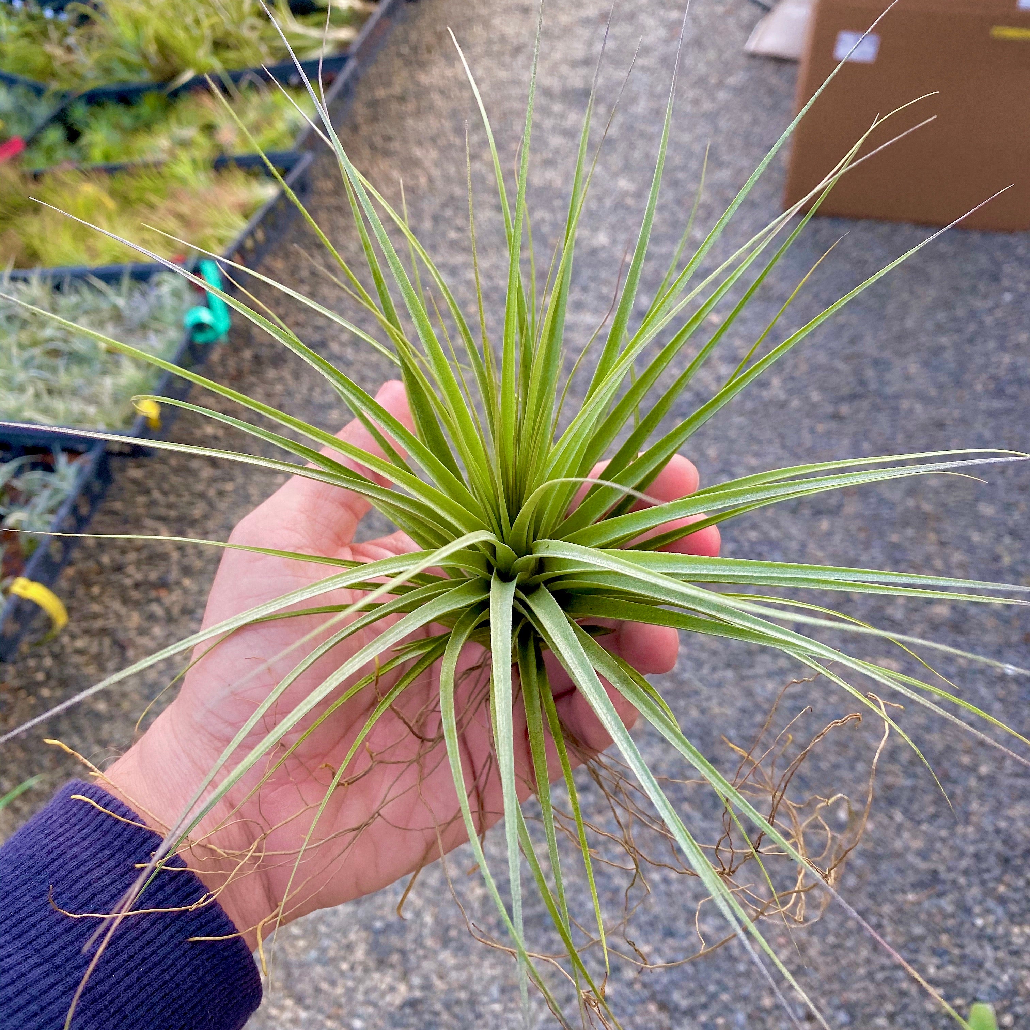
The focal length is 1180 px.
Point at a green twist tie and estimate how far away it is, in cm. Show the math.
Position in the image: (209, 312)
Opposite edges: (206, 342), (212, 261)
Size in the image = sqrt((212 - 206)^2 + (342 - 261)^2) = 81 px
Physical size: about 7.0 cm
Distance from the camera = focal length * physical size / size in the image = 1180 * 7.0 / 81 = 102.0 cm
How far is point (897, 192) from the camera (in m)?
1.153
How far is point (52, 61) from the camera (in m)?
1.379
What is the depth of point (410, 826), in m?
0.675
